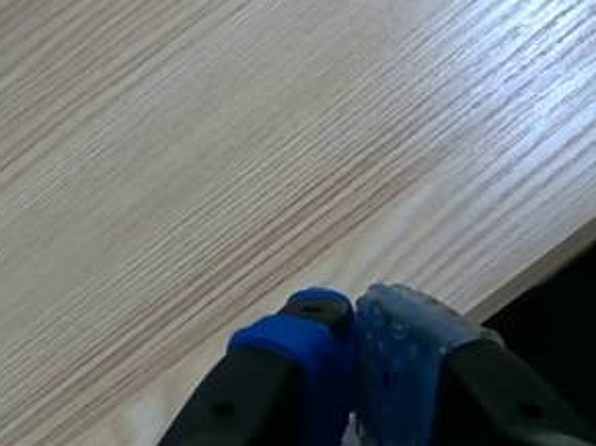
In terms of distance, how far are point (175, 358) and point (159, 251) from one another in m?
0.033

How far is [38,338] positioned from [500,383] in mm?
178

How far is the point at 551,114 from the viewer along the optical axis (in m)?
0.214

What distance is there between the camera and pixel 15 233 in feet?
0.829

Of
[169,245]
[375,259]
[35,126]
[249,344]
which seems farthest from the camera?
[35,126]

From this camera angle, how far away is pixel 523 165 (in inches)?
8.33

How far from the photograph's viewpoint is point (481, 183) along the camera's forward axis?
21.3 centimetres

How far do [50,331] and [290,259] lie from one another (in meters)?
0.076

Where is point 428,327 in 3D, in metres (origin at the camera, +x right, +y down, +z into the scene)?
(0.017, 0.014, 0.103)

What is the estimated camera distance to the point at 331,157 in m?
0.229

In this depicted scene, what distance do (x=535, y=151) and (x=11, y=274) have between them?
0.158 metres

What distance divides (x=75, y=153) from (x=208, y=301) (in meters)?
0.071

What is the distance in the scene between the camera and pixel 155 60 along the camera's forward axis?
0.854 feet

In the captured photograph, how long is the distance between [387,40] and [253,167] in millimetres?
53

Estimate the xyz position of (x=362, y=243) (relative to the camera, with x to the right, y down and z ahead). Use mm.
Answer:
(17, 6, 217)

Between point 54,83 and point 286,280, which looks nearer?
point 286,280

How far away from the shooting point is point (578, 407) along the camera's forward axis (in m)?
0.391

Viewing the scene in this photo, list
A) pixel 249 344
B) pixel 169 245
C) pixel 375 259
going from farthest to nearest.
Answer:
pixel 169 245 > pixel 375 259 > pixel 249 344

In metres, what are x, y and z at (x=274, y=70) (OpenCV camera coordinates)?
(-0.007, -0.045, 0.245)

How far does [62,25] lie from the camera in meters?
0.278

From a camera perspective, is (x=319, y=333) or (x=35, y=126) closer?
(x=319, y=333)

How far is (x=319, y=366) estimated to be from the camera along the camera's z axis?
0.351 feet

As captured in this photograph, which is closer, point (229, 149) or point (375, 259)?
point (375, 259)
